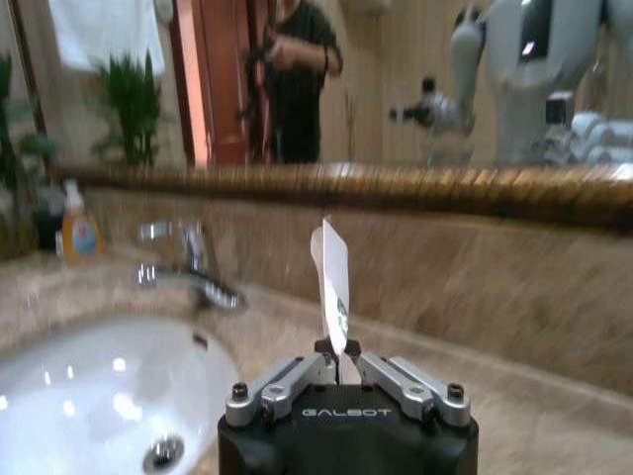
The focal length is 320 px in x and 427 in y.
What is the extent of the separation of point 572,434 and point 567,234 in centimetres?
14.7

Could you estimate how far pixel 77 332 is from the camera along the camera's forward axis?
0.581 metres

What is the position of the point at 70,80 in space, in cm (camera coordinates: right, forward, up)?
(-93.9, 121.3, 46.5)

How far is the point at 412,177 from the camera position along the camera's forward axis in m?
0.404

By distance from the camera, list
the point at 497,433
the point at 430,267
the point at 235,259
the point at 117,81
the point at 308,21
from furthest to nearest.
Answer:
the point at 308,21, the point at 117,81, the point at 235,259, the point at 430,267, the point at 497,433

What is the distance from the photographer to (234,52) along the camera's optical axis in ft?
7.086

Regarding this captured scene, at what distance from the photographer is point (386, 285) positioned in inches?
18.25

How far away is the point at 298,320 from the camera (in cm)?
51.9

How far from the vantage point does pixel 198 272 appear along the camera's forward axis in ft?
1.789

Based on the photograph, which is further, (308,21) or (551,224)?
(308,21)

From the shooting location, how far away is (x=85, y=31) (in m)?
1.219

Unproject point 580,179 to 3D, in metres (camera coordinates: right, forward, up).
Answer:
(0.253, 0.308, 0.047)

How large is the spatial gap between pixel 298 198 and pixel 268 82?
1142mm

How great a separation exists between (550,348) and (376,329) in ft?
0.693

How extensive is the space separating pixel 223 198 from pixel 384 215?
343mm

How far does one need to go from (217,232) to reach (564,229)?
1.883 feet

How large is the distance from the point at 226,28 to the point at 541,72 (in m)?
1.923

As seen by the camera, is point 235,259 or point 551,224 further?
point 235,259

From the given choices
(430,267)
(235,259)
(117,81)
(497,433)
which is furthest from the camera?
(117,81)

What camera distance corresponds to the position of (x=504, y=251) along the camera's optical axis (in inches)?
14.48

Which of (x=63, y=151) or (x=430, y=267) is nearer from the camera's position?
(x=430, y=267)

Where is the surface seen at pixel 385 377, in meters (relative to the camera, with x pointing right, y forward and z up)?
(0.032, 0.153, -0.048)

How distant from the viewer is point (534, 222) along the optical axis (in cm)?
34.7
